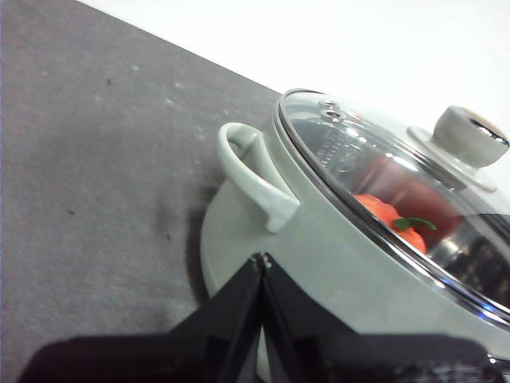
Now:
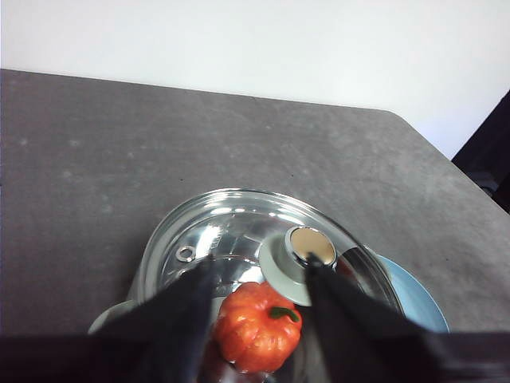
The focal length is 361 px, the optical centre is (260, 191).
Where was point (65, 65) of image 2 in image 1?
[181, 33]
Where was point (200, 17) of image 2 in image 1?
[312, 20]
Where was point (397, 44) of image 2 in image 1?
[487, 100]
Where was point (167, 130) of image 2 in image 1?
[259, 108]
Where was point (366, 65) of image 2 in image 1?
hidden
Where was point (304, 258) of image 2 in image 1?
[480, 126]
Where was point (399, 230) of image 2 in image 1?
hidden
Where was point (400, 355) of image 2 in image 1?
on the gripper
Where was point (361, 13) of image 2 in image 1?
[460, 58]
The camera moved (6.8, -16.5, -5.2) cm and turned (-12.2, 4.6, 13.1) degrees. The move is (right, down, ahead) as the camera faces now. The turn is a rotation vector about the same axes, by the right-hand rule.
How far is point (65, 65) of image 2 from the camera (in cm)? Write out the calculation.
Match in image 1: (181, 33)
Lens distortion: small
With the camera's turn undone = (181, 33) rotated by (12.2, -4.6, -13.1) degrees = (89, -45)
Shift in y = -45 - 65 = -110 px
Pixels from centre = -45 - 191 = -236 px
Depth = (focal length * move down - pixels from centre * move ahead) / shift = (361 * (-16.5) - (-236) * (-5.2)) / (-110) = (-5956.5 - 1227.2) / (-110) = -7183.7 / (-110) = 65.3 cm
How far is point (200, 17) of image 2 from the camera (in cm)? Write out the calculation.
Match in image 1: (312, 20)
Lens distortion: small
With the camera's turn undone = (312, 20) rotated by (12.2, -4.6, -13.1) degrees = (233, -90)
Shift in y = -90 - 17 = -107 px
Pixels from centre = -90 - 191 = -281 px
Depth = (focal length * move down - pixels from centre * move ahead) / shift = (361 * (-16.5) - (-281) * (-5.2)) / (-107) = (-5956.5 - 1461.2) / (-107) = -7417.7 / (-107) = 69.3 cm
